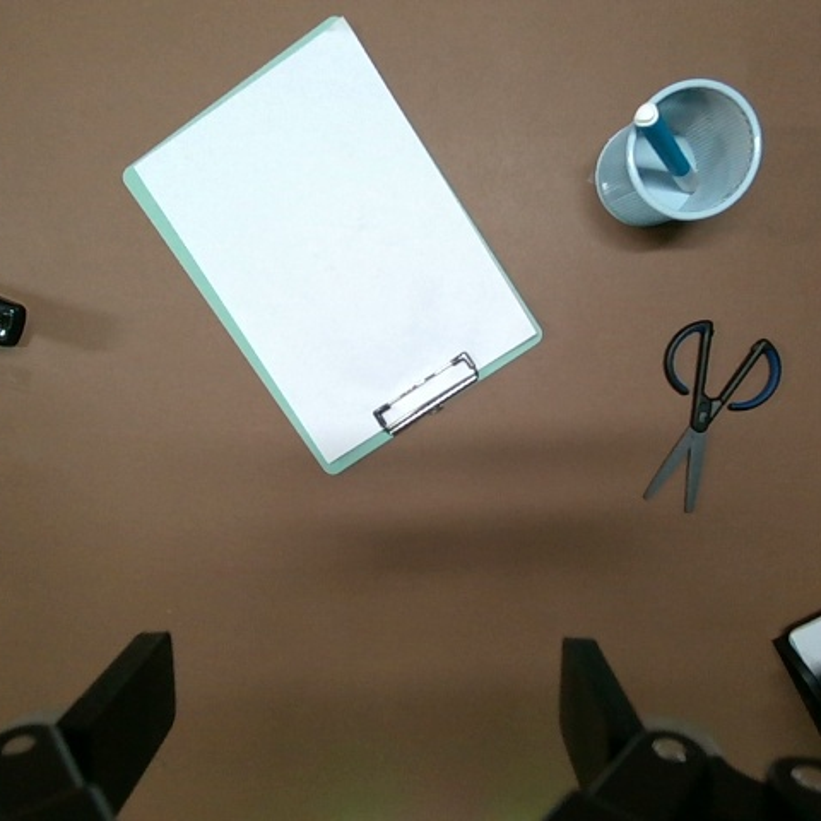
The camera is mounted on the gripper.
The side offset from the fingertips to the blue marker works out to 6.4 in right.
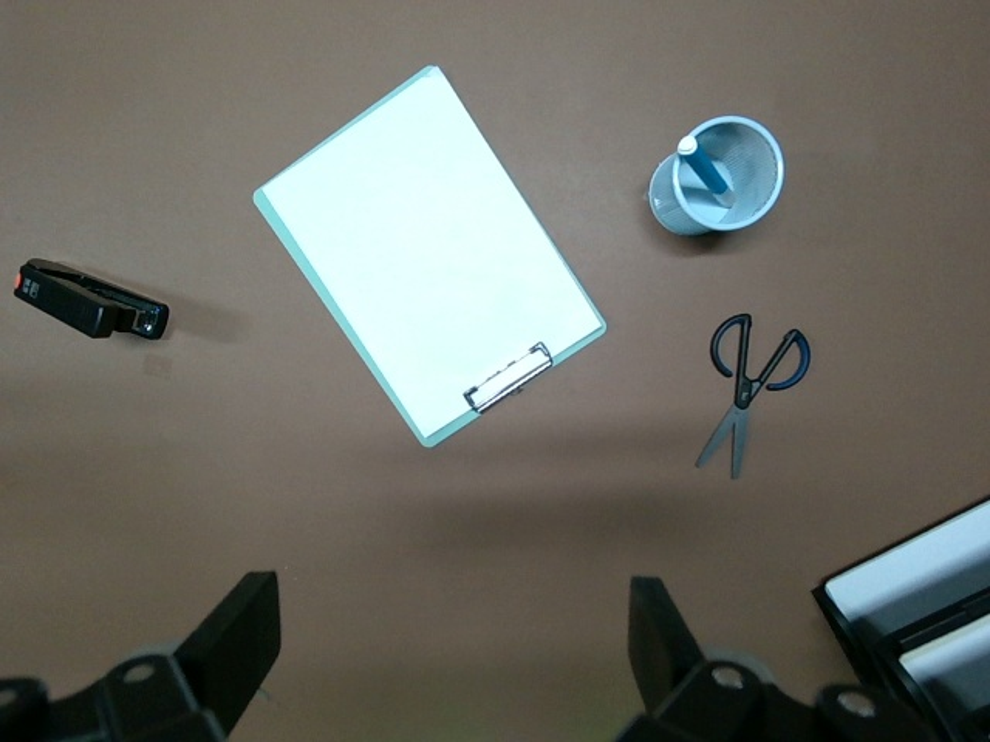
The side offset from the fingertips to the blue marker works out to 6.3 in right.
